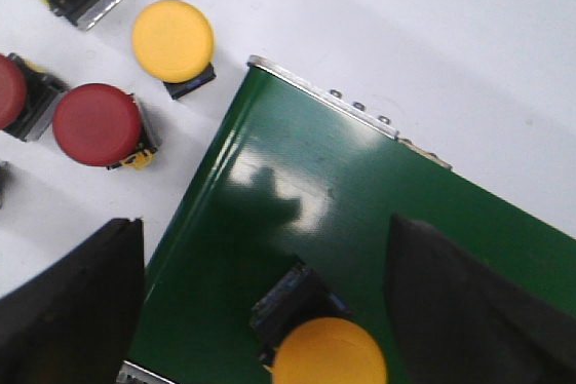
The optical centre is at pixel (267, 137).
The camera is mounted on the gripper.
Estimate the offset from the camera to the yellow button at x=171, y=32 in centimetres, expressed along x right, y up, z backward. (-4.4, 4.8, -23.2)
